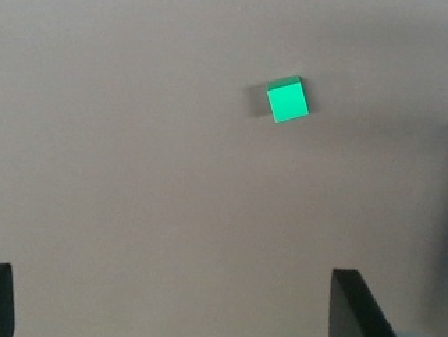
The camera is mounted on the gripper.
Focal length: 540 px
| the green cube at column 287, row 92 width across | 3 cm |
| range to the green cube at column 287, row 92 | 54 cm |
